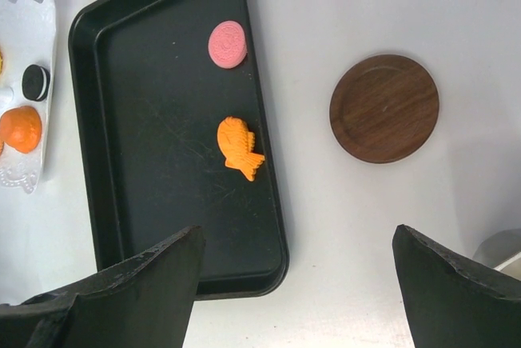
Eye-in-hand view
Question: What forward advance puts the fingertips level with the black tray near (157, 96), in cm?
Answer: 23.8 centimeters

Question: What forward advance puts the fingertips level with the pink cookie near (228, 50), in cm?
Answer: 23.7 centimeters

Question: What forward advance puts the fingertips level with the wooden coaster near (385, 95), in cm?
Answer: 15.6 centimeters

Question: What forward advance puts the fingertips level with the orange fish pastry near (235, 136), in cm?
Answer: 16.2 centimeters

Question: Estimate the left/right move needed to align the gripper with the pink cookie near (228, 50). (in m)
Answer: Left by 0.070 meters

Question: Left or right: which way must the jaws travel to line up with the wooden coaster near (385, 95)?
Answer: Right

